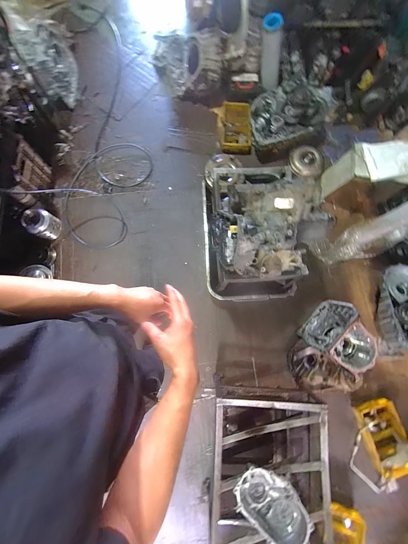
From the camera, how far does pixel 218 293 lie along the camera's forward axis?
129.9cm

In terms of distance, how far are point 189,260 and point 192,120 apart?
1.20 metres

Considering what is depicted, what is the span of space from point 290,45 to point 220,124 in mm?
749

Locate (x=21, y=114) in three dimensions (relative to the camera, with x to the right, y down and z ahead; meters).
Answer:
(-1.006, -0.872, 1.217)

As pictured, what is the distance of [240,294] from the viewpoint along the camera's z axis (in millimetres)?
1290

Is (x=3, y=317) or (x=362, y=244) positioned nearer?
(x=3, y=317)

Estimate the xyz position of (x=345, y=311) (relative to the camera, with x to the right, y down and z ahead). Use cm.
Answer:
(80.8, 22.7, 125.4)

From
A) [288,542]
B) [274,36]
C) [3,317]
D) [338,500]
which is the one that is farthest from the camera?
[274,36]

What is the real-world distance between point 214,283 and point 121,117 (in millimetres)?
1587

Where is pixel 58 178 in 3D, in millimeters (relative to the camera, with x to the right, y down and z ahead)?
(-1032, -663, 1563)

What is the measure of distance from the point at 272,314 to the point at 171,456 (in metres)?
1.12

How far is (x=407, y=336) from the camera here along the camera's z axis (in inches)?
48.83

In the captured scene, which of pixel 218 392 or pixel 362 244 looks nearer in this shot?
pixel 218 392

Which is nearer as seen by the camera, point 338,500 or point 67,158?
point 338,500

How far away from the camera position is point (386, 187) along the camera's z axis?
1522mm

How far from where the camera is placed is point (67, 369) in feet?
0.95

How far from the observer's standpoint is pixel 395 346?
121.1 centimetres

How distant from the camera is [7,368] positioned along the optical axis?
228 mm

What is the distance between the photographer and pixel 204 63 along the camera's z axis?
5.195 ft

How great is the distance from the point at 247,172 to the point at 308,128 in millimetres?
808

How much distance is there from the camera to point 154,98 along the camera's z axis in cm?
187.3

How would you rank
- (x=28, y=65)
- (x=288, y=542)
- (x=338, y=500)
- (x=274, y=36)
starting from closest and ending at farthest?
(x=288, y=542), (x=338, y=500), (x=274, y=36), (x=28, y=65)

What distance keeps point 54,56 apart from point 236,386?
275.8 cm
